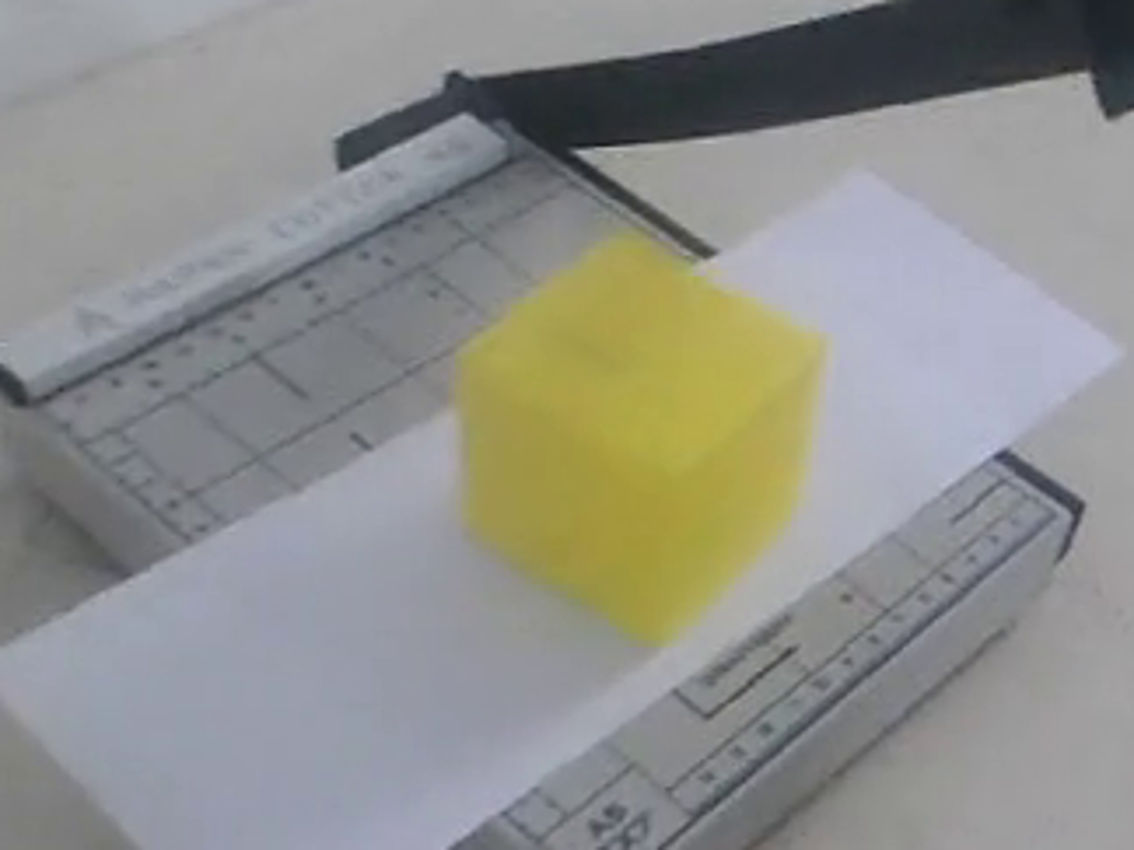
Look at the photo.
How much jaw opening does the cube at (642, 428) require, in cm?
I'd say 9 cm.
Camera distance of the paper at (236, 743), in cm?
Estimated at 39 cm.
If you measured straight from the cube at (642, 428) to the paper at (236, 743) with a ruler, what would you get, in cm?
Approximately 12 cm.
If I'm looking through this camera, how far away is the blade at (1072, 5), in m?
0.39 m, roughly.
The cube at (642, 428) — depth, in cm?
Maybe 38 cm.
